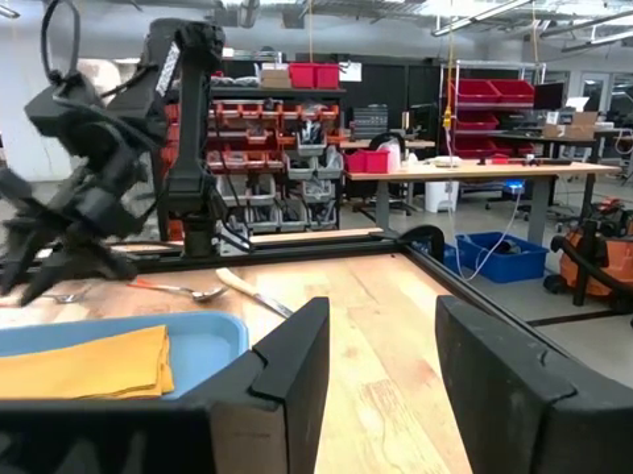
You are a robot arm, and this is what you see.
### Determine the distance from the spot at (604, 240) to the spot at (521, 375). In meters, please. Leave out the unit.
2.604

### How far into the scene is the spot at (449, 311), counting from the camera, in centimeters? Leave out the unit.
9.3

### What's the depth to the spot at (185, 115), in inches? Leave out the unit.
27.5

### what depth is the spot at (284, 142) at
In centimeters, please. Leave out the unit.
222.3

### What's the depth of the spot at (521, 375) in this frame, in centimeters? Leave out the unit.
6.3

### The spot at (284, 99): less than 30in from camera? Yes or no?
No.

